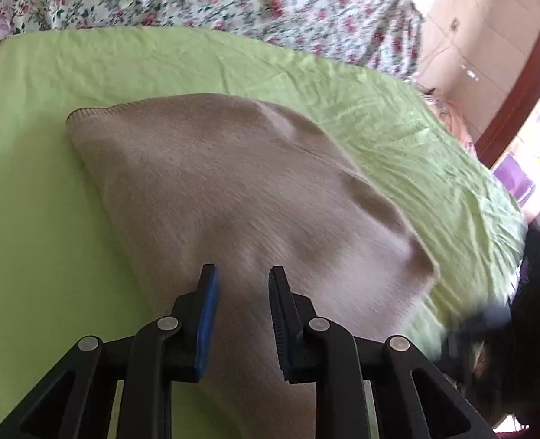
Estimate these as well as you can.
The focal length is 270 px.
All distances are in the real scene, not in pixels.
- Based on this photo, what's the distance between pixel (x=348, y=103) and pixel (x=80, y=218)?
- 0.519 metres
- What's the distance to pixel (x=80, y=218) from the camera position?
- 0.170 metres
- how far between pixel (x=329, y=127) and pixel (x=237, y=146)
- 0.275 metres
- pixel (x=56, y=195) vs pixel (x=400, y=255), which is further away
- pixel (x=400, y=255)
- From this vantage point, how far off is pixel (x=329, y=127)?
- 0.435 metres
